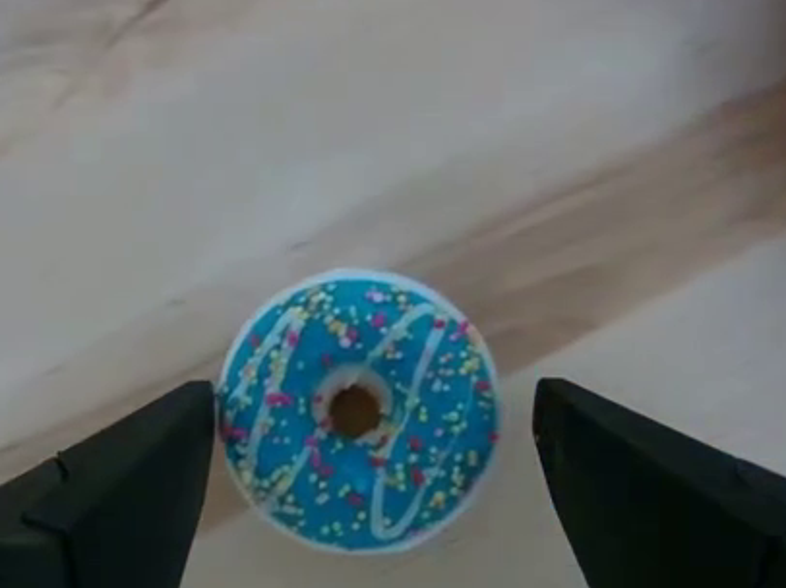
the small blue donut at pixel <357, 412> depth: 10.4 centimetres
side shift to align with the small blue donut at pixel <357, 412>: 0.4 centimetres left
